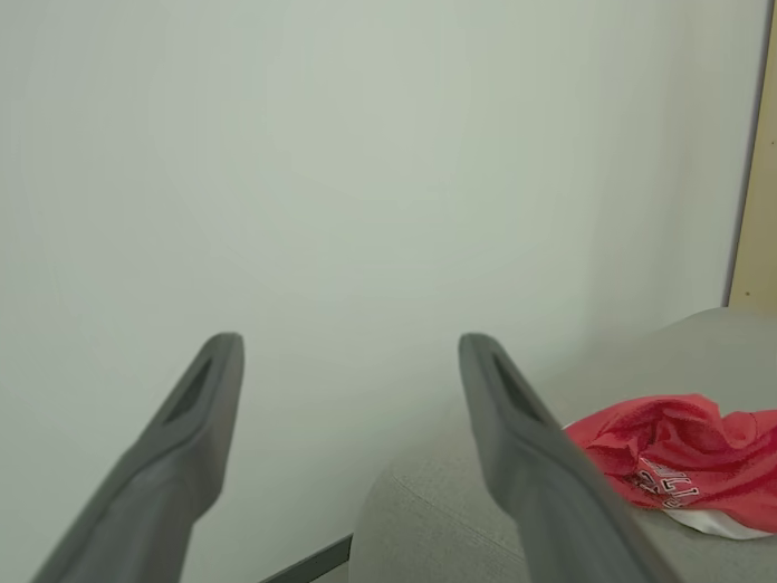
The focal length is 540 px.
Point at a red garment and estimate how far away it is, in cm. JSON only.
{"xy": [682, 458], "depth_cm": 49.0}
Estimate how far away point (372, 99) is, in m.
0.81
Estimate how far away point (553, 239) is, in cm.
118.3
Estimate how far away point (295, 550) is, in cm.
92.0
